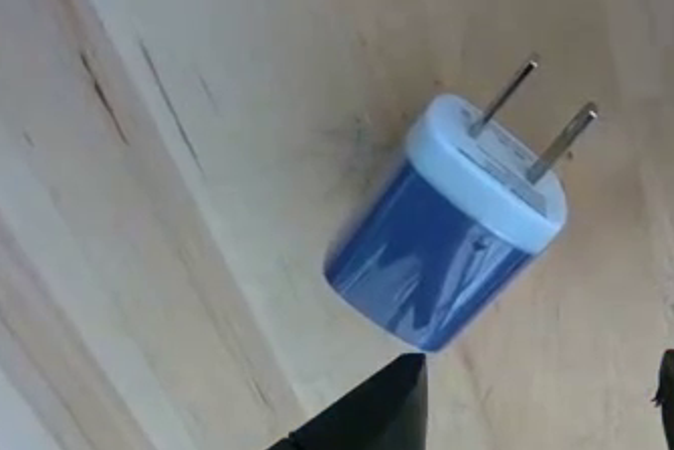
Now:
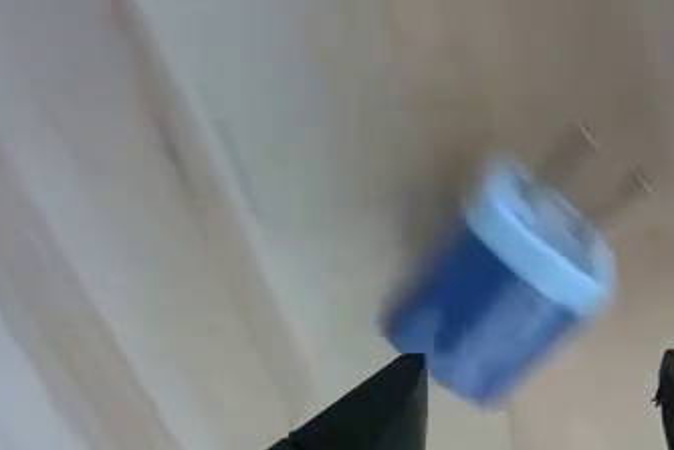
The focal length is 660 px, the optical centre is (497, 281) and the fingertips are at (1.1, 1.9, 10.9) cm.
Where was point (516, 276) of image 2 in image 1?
[463, 214]
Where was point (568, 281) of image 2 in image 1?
[517, 218]
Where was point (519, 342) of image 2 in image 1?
[468, 284]
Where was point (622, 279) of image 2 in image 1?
[573, 215]
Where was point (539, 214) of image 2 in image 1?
[486, 150]
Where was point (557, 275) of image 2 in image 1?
[506, 212]
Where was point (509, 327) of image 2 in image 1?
[457, 269]
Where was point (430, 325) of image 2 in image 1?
[375, 269]
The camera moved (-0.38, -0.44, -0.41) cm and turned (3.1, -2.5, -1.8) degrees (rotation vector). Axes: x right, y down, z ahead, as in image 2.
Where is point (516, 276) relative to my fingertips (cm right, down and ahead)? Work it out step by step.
In image 1: (463, 214)
Lens distortion: small
Corrected for the turn = (463, 214) rotated by (-3.1, 2.5, 1.8) degrees = (493, 249)
Disparity in y = 249 - 276 = -27 px
Pixels from centre = 249 - 281 = -32 px
Depth = (focal length * move down - pixels from centre * move ahead) / disparity = (660 * (-0.44) - (-32) * (-0.41)) / (-27) = (-290.4 - 13.12) / (-27) = -303.52 / (-27) = 11.2 cm
Right of the camera = (x - centre x) * depth / focal length = (516 - 497) * 11.2 / 660 = 0.3 cm
Down from the camera = (y - centre y) * depth / focal length = (276 - 281) * 11.2 / 660 = -0.1 cm
Offset = (right, down, depth) - fingertips = (0.3, -0.1, 11.2) - (1.1, 1.9, 10.9) = (-0.8, -2.0, 0.3) cm
Between the fingers? maybe
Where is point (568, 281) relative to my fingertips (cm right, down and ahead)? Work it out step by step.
In image 1: (517, 218)
Lens distortion: small
Corrected for the turn = (517, 218) rotated by (-3.1, 2.5, 1.8) degrees = (547, 255)
Disparity in y = 255 - 281 = -26 px
Pixels from centre = 255 - 281 = -26 px
Depth = (focal length * move down - pixels from centre * move ahead) / disparity = (660 * (-0.44) - (-26) * (-0.41)) / (-26) = (-290.4 - 10.66) / (-26) = -301.06 / (-26) = 11.6 cm
Right of the camera = (x - centre x) * depth / focal length = (568 - 497) * 11.6 / 660 = 1.2 cm
Down from the camera = (y - centre y) * depth / focal length = (281 - 281) * 11.6 / 660 = 0.0 cm
Offset = (right, down, depth) - fingertips = (1.2, 0.0, 11.6) - (1.1, 1.9, 10.9) = (0.1, -1.9, 0.7) cm
Between the fingers? maybe
